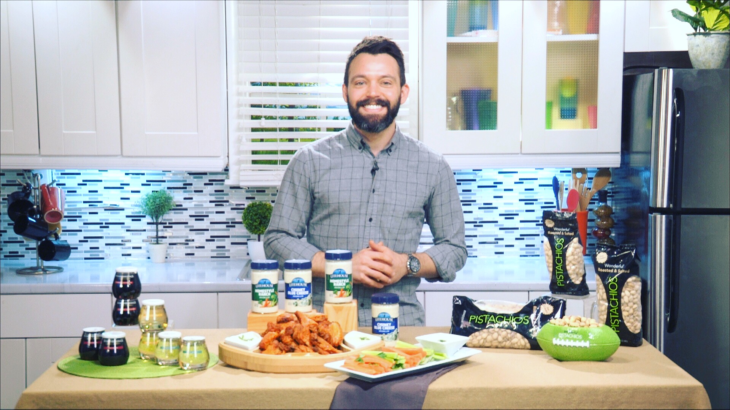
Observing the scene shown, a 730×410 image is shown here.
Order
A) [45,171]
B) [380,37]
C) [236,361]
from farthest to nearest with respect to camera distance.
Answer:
[45,171], [380,37], [236,361]

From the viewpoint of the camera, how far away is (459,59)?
10.0 ft

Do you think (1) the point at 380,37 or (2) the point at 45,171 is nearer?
(1) the point at 380,37

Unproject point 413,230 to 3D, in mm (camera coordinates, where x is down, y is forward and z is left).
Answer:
(83, 2242, -161)

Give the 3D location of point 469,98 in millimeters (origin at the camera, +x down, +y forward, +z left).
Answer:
(-483, 3064, -475)

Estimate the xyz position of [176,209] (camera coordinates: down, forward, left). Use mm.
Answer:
(21, 3441, 960)

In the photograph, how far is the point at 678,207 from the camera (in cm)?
266

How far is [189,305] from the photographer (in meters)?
2.82

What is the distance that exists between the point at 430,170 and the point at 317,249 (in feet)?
1.52

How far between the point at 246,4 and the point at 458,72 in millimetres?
1008

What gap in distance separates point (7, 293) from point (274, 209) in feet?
4.60

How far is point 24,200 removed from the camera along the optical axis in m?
3.08

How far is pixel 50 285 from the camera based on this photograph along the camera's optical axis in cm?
281

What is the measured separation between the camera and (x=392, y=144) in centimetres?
224

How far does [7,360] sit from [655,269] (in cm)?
268

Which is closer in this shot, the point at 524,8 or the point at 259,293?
the point at 259,293

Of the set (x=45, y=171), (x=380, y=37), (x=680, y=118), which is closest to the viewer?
(x=380, y=37)

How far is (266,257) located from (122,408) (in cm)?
91

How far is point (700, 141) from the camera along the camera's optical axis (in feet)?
8.71

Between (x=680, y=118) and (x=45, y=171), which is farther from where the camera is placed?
(x=45, y=171)

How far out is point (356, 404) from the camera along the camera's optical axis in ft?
4.42

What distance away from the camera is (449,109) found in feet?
10.1

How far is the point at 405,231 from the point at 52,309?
159 centimetres
